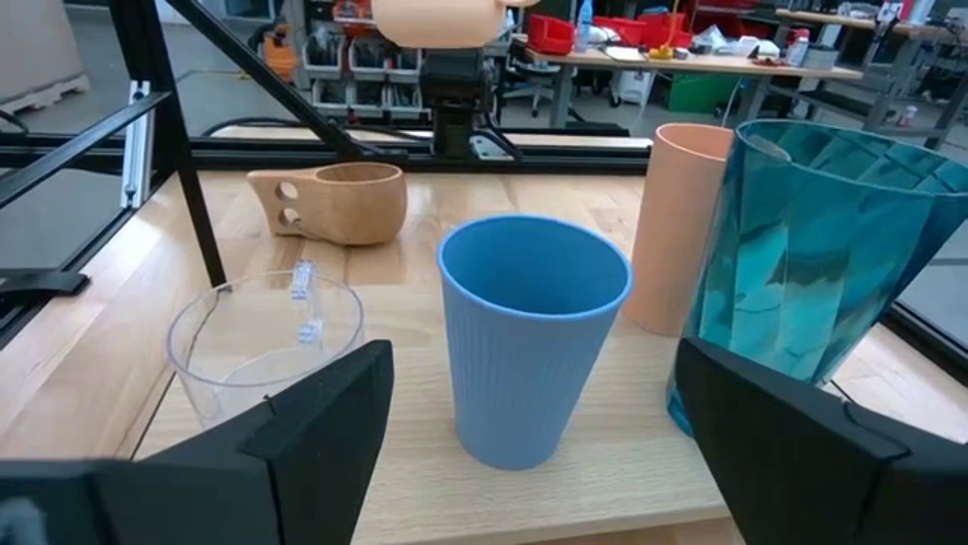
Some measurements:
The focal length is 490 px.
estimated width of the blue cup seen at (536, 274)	6.8 cm.
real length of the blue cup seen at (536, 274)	11.6 cm.
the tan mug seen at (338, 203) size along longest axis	14.3 cm.
